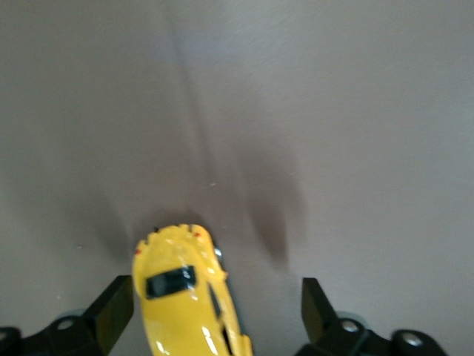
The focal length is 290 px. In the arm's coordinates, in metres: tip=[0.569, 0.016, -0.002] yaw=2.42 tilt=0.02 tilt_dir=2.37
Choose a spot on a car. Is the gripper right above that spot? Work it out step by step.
Car: at (186, 293)
Going straight down, the gripper lands at: (219, 283)
Offset right in the picture: about -0.015 m
Offset up in the picture: about 0.011 m, after correcting for the viewing angle (in raw pixels, the point is below the landing spot)
Picture right, in the arm's axes = (cos(yaw), sin(yaw)) = (cos(2.42), sin(2.42)) = (-0.751, 0.661)
Picture up, in the arm's axes = (-sin(yaw), cos(yaw)) = (-0.661, -0.751)
Move = offset right * picture right + offset up * picture up = -0.015 * (-0.751, 0.661) + 0.011 * (-0.661, -0.751) = (0.004, -0.018) m
Target = tip + move = (0.569, 0.016) + (0.004, -0.018) = (0.573, -0.002) m
Distance to move = sqrt(0.004^2 + (-0.018)^2) = 0.018 m
Lined up (within 0.02 m)? 0.018 < 0.02, so yes
